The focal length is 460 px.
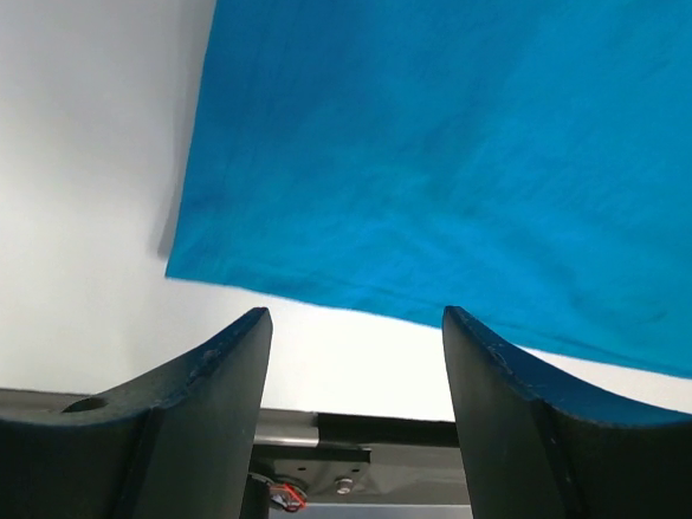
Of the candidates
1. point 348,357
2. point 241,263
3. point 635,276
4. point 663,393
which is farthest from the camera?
point 663,393

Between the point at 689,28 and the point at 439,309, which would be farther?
the point at 439,309

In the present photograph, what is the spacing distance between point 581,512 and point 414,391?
223mm

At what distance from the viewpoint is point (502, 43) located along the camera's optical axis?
129 mm

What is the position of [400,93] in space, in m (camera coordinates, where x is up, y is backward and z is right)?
(0.050, -0.138, 0.016)

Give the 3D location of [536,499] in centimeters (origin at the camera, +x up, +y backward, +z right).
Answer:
(-3.8, -7.2, 3.0)

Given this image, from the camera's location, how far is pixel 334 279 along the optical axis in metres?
0.195

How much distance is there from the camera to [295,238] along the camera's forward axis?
0.578 ft

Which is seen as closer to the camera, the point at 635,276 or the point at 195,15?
the point at 195,15

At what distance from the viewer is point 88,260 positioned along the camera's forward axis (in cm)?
18.3

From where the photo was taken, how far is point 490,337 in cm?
11.1

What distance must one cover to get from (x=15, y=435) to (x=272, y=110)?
11.4 cm

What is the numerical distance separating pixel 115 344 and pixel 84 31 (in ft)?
0.484

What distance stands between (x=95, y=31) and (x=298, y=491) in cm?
34.6

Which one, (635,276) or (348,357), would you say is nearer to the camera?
(635,276)

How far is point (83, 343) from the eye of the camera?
0.221 metres

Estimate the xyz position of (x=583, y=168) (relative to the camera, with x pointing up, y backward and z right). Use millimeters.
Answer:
(33, -163, 85)

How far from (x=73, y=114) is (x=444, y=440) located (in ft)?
0.988

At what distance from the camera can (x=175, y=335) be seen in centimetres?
22.2

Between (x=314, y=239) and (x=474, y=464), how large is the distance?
0.322 ft

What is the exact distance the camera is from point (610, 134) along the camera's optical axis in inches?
6.01

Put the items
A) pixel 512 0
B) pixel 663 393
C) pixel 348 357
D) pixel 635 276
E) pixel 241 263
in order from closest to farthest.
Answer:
pixel 512 0 < pixel 241 263 < pixel 635 276 < pixel 348 357 < pixel 663 393

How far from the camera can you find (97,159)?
0.496 ft
